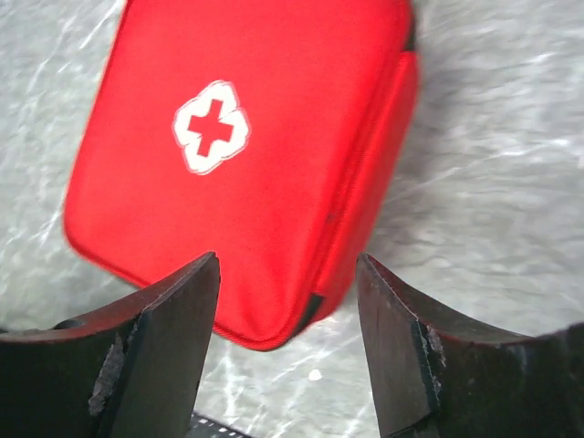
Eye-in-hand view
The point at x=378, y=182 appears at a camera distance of 24.5 centimeters.
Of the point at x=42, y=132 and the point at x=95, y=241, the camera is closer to the point at x=95, y=241.
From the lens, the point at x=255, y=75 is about 24.3 centimeters away.
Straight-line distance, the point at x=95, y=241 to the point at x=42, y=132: 27.7 centimeters.
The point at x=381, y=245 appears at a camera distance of 29.7 centimeters.
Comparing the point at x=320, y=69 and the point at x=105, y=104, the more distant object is the point at x=105, y=104.
